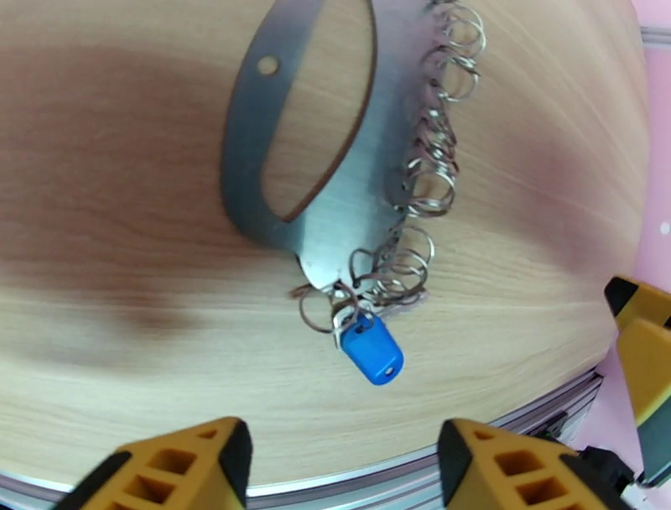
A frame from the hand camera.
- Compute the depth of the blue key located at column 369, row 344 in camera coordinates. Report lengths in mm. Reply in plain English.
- The depth of the blue key located at column 369, row 344 is 150 mm.
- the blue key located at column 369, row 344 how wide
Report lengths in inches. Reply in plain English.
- The blue key located at column 369, row 344 measures 0.8 in across.
